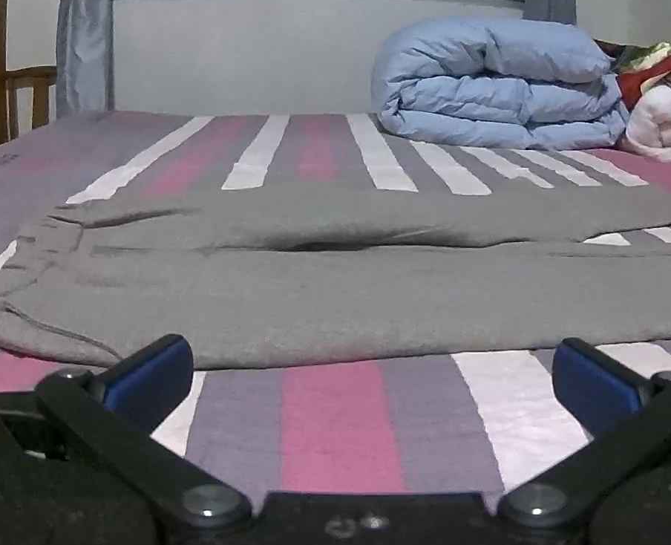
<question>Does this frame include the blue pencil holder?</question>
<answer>no</answer>
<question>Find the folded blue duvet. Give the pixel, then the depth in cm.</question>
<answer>column 501, row 93, 104.7 cm</answer>
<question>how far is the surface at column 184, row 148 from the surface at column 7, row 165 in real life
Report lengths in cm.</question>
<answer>33.3 cm</answer>
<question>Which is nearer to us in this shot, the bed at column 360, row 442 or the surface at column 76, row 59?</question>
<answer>the bed at column 360, row 442</answer>
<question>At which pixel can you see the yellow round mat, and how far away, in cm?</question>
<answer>There isn't a yellow round mat in this view.</answer>
